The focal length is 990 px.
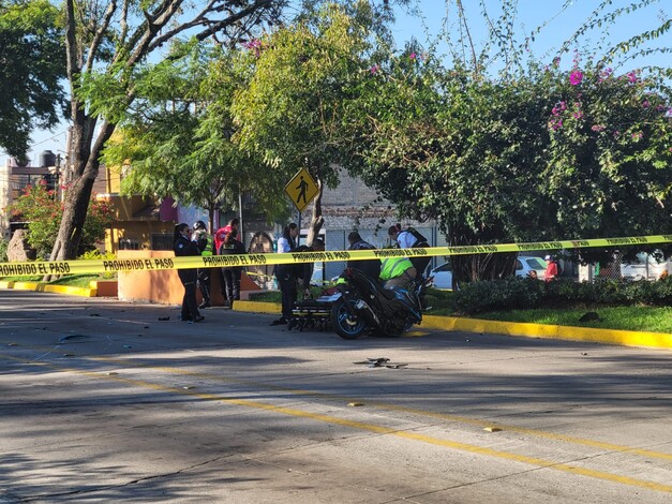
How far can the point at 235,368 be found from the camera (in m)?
11.8

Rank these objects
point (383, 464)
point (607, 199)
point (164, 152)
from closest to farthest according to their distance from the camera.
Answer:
point (383, 464), point (607, 199), point (164, 152)

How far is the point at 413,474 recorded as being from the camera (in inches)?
256

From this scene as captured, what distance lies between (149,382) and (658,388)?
534 cm

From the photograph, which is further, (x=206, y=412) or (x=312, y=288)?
(x=312, y=288)

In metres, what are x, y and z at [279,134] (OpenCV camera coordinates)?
(-1.22, -2.52, 21.22)

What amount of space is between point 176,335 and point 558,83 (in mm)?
8327

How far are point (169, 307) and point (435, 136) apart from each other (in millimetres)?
8174

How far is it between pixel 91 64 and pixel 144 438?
27421 millimetres

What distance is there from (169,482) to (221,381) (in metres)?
4.32

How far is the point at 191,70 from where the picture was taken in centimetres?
2888

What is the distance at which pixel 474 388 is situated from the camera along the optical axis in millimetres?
10039

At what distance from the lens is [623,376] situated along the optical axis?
36.1 feet

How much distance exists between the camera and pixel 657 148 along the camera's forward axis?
17094mm

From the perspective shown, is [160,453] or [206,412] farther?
[206,412]

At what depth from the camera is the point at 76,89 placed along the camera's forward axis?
102 ft

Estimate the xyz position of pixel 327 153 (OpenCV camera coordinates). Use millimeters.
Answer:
(-182, -2083, 20984)

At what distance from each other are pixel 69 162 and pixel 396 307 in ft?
93.7

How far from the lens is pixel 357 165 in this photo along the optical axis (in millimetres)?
20875

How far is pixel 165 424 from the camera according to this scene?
27.2 ft

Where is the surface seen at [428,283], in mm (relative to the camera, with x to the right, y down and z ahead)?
(1835, 629, 19672)

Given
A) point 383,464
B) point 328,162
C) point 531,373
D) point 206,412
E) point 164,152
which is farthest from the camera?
point 164,152
